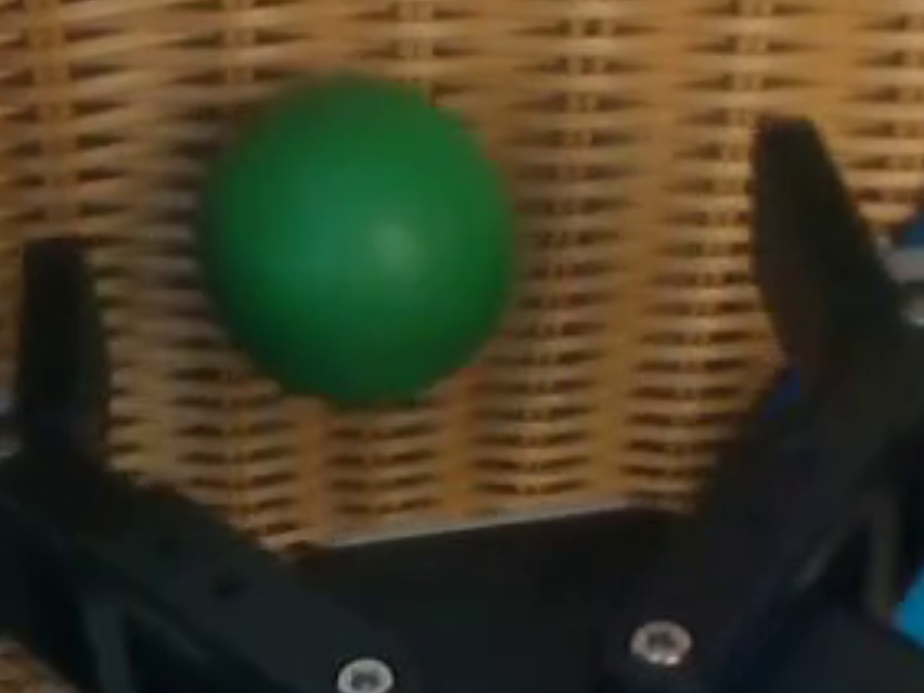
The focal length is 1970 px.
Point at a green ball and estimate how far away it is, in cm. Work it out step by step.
Position in the image: (359, 226)
Edge pixels: (357, 79), (357, 401)
Size in pixels = 401 − 79 = 322 px
True size ≈ 4.5 cm
Depth = focal length × true size ÷ size in pixels = 1970 × 4.5 ÷ 322 = 27.5 cm
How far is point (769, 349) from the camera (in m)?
0.314
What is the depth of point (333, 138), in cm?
26.7
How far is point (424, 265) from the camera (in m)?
0.267
